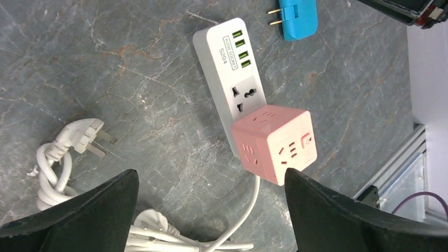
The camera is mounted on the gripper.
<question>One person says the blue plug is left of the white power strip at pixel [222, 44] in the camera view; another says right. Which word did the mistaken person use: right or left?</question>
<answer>left</answer>
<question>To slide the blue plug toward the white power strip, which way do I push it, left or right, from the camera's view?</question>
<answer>left</answer>
